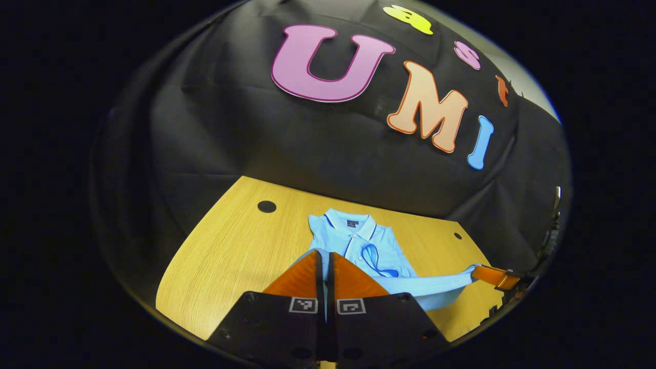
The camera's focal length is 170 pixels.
Along the camera's viewing axis, the wooden table @ (226, 251) is 28.4cm out.
Judging by eye, the point at (230, 169) is 46.6cm from the camera.
The distance from the camera to the point at (223, 104) is 34.0cm.
Of the two, the point at (413, 244) and the point at (336, 96), the farther is the point at (413, 244).
From the viewpoint of this photo, the point at (240, 188) is 48.3cm away.
